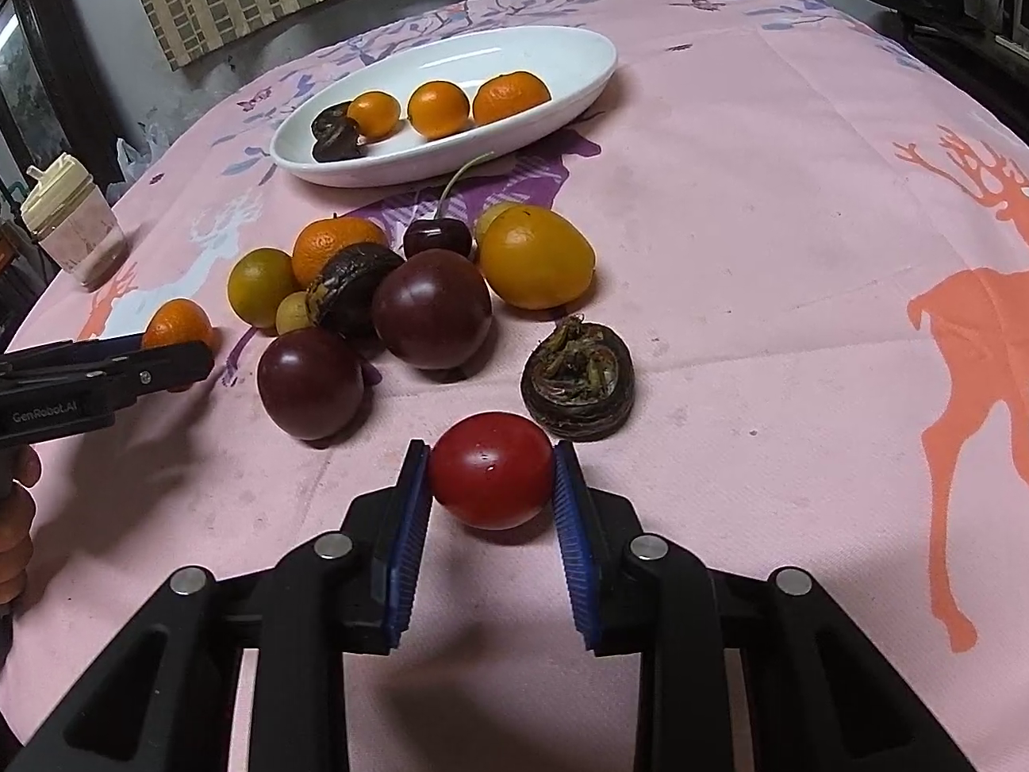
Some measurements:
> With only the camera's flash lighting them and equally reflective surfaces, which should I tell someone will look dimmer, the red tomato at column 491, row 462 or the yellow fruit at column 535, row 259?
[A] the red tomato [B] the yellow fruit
[B] the yellow fruit
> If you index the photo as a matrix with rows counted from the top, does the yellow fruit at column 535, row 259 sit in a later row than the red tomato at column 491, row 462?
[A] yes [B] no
[B] no
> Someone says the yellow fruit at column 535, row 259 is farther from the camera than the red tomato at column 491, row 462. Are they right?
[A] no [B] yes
[B] yes
